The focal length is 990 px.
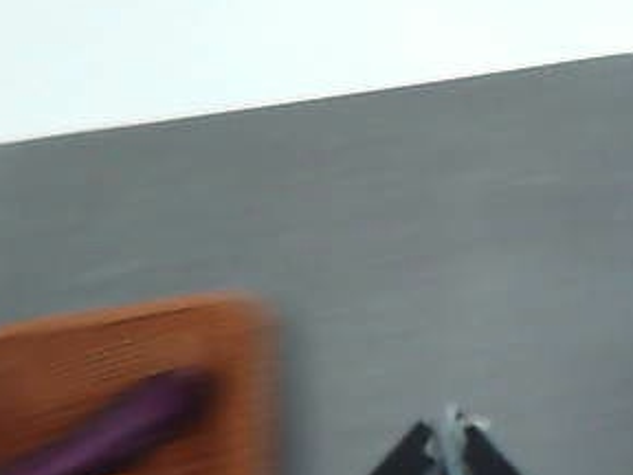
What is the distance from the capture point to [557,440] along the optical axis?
640mm

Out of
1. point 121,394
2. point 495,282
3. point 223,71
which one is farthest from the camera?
point 223,71

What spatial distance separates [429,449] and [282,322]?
62.8cm

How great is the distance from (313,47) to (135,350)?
1.148 ft

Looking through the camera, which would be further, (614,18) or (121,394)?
(614,18)

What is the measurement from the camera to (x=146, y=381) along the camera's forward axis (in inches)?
25.53

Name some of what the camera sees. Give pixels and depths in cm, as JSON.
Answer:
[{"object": "eggplant", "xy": [97, 436], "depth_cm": 60.9}, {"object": "basket", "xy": [207, 432], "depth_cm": 66.1}]

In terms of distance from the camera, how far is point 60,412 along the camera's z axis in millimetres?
687

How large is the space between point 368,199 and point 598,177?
0.657 feet

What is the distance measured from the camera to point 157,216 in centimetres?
84.0

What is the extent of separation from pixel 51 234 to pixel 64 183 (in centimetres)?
6.4

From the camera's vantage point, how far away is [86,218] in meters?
0.84

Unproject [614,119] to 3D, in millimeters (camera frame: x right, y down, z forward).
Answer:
(273, -109, 888)

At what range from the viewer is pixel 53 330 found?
0.66m

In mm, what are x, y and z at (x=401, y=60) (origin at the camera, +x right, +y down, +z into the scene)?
(78, -165, 920)

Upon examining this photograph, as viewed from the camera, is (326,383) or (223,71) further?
(223,71)

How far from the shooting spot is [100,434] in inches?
24.06

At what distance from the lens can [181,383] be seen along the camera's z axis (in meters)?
0.65
